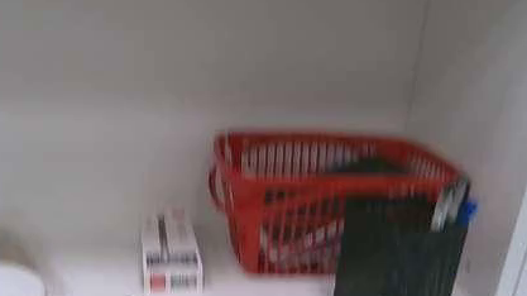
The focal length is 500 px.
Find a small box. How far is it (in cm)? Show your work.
Position in the image: (173, 252)
Endpoints: (140, 252), (200, 249)
Apparent size = sqrt((200 - 140)**2 + (252 - 249)**2) = 60 px
Physical size ~ 6.0 cm
Distance from the camera = focal length * physical size / apparent size = 500 * 6.0 / 60 = 50.0 cm
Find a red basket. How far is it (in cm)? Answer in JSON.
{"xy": [327, 199], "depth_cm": 46.2}
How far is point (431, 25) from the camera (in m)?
0.58
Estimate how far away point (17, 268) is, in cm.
31.7
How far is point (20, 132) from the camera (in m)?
0.58
